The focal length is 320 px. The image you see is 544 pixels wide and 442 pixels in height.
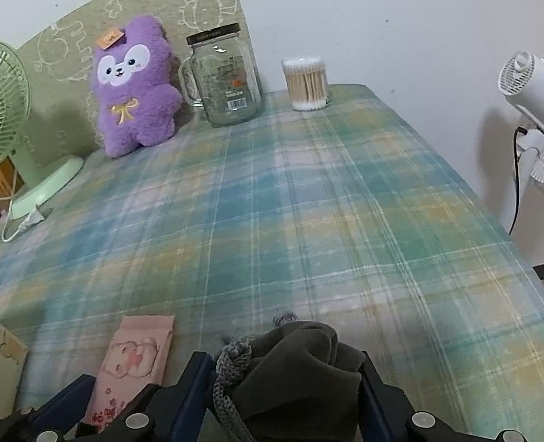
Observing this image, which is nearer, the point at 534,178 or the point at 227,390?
the point at 227,390

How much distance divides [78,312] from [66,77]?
0.49 m

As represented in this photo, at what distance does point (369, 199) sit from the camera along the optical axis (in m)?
0.23

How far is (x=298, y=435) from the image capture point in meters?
0.09

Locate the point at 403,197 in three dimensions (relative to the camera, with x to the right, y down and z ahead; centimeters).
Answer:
(9.7, -2.0, 22.3)

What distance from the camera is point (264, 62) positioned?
19.02 inches

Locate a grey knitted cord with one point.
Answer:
(231,378)

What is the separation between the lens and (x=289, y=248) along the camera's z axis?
20.3cm

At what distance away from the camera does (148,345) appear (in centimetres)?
16.0

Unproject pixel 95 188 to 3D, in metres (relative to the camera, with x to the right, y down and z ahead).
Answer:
(-0.238, -0.054, 0.383)

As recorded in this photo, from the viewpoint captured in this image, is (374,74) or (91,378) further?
(374,74)

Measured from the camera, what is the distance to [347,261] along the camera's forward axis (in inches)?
7.26

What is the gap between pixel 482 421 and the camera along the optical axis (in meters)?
0.09

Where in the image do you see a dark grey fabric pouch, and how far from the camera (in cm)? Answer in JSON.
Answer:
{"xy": [303, 388], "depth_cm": 8.4}

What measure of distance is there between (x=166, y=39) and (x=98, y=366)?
0.49 m

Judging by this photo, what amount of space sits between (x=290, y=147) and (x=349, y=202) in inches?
4.70

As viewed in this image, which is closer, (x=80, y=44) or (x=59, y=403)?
(x=59, y=403)

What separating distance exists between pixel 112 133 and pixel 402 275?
0.44 m

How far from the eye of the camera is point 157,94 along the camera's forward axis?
41.8 centimetres
